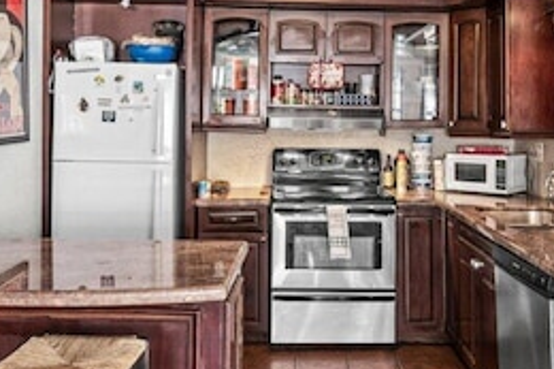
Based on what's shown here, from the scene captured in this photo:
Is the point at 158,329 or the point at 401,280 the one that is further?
the point at 401,280

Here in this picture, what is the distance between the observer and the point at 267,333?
463cm

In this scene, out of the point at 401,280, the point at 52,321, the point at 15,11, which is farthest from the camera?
the point at 401,280

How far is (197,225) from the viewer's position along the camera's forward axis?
15.0 ft

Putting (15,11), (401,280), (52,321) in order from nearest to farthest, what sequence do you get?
(52,321) < (15,11) < (401,280)

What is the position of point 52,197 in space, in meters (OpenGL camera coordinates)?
(-1.29, -0.07, -4.28)

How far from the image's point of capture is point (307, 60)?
4.92m

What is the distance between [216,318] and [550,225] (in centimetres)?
188

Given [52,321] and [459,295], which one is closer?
[52,321]

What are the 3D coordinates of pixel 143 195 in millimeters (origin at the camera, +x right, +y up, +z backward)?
(-754, -53, -4228)

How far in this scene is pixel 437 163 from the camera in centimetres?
516

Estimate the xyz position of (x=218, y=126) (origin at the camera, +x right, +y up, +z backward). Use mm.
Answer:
(-386, 387, -4886)

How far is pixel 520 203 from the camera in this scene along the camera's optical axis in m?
4.44

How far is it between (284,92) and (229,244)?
216 cm

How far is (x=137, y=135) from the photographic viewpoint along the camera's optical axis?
4.22 meters

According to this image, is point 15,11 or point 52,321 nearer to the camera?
point 52,321

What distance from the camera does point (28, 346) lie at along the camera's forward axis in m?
2.19

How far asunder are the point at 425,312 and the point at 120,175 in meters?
2.03

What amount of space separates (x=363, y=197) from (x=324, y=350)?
96 centimetres

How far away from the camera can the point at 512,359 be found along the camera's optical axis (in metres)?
3.17

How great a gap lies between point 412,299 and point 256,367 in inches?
41.8

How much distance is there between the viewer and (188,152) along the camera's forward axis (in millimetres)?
4602

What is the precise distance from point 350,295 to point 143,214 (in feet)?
4.42
